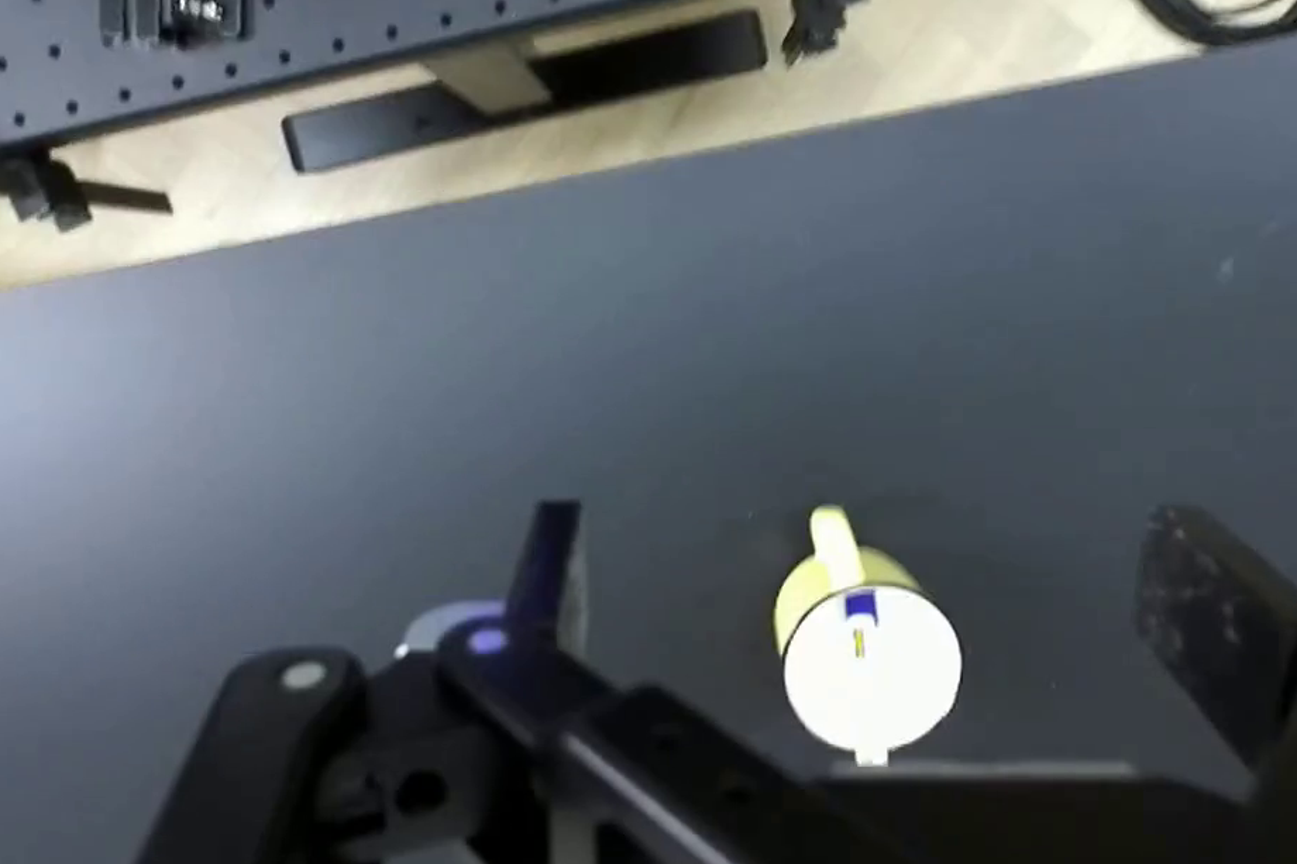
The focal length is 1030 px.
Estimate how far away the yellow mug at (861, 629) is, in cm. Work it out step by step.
Real size: about 9.4 cm
Edges: (790, 702), (912, 579)
Size in the image = sqrt((912 - 790)^2 + (702 - 579)^2) = 173 px
Distance = focal length * real size / size in the image = 1030 * 9.4 / 173 = 56.0 cm
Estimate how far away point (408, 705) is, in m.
0.111
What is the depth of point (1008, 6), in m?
1.448
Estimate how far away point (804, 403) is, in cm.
60.2
